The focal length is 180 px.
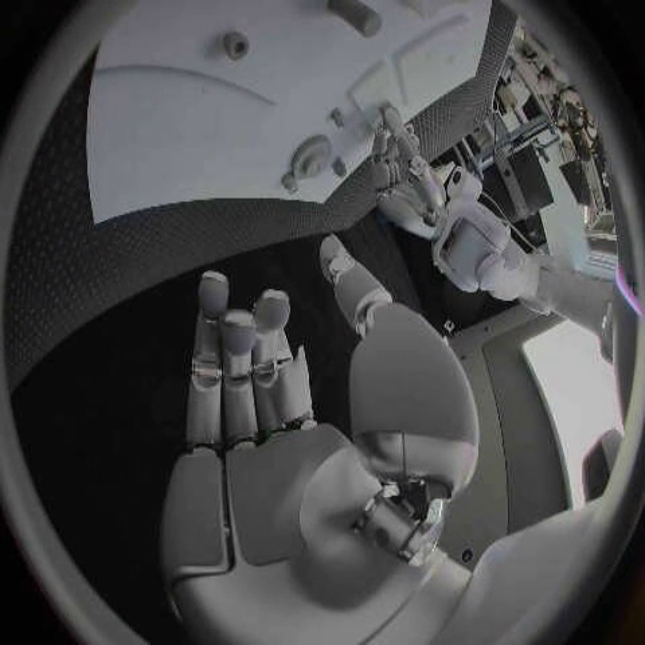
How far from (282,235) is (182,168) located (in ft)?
0.982

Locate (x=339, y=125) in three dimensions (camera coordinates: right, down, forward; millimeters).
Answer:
(24, -178, 159)

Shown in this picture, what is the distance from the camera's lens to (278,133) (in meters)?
0.146

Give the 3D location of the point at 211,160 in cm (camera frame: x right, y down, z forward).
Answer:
(-9.9, -11.9, 12.4)

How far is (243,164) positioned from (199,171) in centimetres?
4.9

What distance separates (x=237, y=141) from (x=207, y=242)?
143 mm

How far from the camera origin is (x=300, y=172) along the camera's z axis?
20.5cm

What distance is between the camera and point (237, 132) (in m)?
0.117

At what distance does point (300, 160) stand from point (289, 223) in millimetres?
186

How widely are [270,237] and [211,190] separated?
0.215 m

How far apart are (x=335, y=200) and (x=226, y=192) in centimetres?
29.8

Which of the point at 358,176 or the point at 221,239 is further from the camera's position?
the point at 358,176

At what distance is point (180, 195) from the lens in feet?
0.428

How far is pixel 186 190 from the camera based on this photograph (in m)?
0.130

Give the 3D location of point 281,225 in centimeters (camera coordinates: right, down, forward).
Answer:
(-7.6, -16.1, 35.2)

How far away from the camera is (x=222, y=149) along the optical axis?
4.84 inches

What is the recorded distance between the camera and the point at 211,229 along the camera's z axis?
0.212 meters

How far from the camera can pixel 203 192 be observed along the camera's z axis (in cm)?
15.0

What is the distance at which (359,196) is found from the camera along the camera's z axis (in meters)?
0.474
